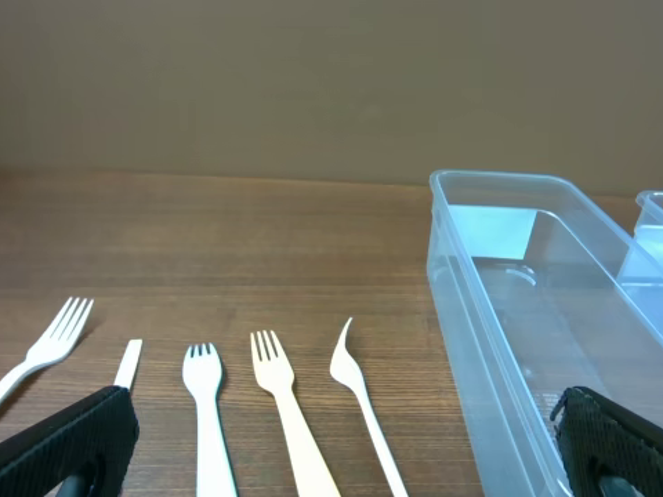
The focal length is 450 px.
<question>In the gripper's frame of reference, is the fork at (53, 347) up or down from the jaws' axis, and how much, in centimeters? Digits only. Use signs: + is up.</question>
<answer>-13.9</answer>
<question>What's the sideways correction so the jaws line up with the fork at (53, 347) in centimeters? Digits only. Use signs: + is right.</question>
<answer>-22.2</answer>
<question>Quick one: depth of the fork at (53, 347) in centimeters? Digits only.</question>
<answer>33.2</answer>
